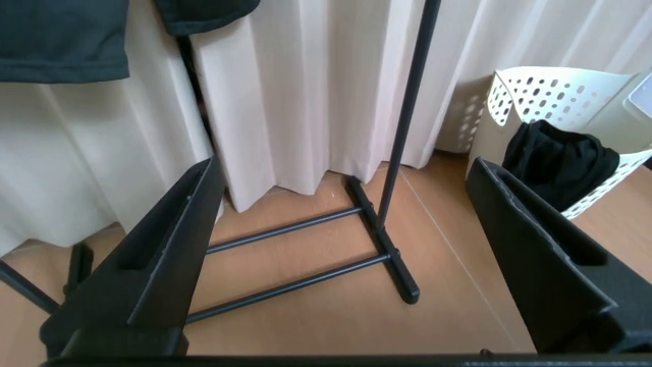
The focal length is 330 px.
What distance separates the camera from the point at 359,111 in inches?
33.63

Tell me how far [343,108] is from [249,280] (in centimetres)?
50.5

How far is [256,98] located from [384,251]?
1.660 feet

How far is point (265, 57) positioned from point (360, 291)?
1.940 ft

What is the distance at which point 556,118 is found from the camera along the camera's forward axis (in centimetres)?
103.9

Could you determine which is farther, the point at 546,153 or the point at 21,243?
the point at 21,243

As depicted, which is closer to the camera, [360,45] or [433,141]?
[360,45]

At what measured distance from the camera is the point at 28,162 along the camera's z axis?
681mm

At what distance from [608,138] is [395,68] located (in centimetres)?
65.1

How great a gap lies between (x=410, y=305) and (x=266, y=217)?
0.46 meters

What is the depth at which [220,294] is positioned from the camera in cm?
82.3

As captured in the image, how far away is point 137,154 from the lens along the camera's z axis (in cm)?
75.0

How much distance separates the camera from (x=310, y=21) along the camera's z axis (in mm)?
646

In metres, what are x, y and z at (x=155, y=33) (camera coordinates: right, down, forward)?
(-0.272, -0.247, 0.538)

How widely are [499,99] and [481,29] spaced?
18.4 cm

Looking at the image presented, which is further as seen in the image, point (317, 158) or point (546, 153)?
point (317, 158)

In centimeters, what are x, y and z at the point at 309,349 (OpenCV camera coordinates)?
(-3.0, 36.3, 73.9)

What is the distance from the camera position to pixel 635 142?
0.86m

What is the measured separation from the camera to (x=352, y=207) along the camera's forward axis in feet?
3.25

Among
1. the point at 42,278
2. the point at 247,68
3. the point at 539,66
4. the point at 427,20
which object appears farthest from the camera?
the point at 539,66

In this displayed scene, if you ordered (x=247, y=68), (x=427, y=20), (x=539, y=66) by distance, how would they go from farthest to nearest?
(x=539, y=66) > (x=247, y=68) > (x=427, y=20)

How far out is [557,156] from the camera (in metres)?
0.71

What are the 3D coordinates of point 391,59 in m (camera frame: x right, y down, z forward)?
(0.162, -0.296, 0.783)
